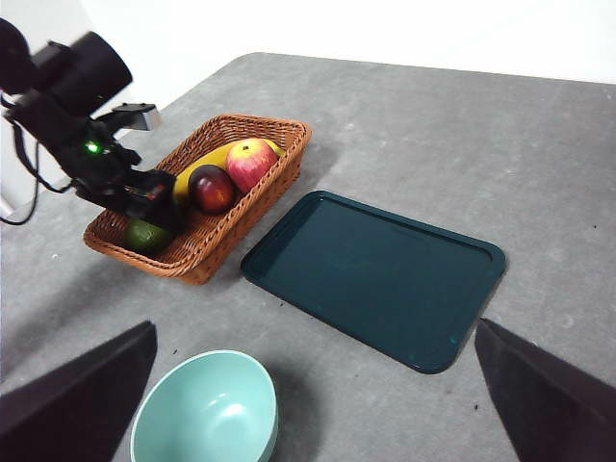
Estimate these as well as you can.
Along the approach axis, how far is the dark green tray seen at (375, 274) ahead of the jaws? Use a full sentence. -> The gripper's remaining advance to be level with the dark green tray seen at (375, 274) is 32.4 cm.
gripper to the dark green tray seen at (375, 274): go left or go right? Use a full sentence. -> To reach the dark green tray seen at (375, 274), the hand has to go right.
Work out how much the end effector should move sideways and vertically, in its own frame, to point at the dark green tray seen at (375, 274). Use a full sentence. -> The sideways and vertical offset from the gripper's axis to the dark green tray seen at (375, 274) is 6.6 cm to the right and 14.8 cm down.
